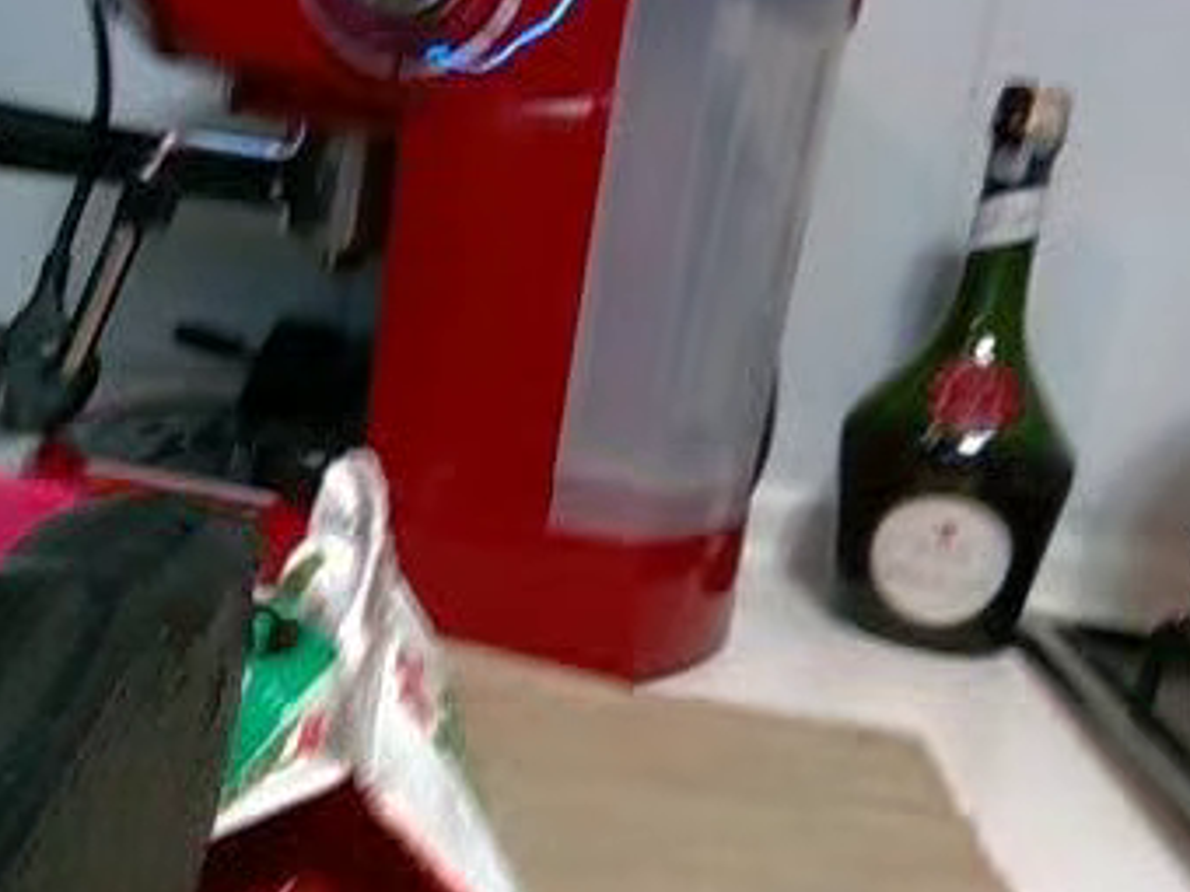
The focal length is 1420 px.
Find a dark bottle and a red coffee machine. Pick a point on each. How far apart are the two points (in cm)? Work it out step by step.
Dark bottle: at (957, 466), depth ≈ 57.7 cm
Red coffee machine: at (530, 57), depth ≈ 45.6 cm
Gap across the image ≈ 21.5 cm
Depth gap = 57.7 - 45.6 = 12.1 cm
Straight-line distance = √(gap across the image² + depth gap²) = √(21.5² + 12.1²) = 24.7 cm
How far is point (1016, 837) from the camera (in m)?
0.414
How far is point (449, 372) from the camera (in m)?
0.473
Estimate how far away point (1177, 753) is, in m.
0.475
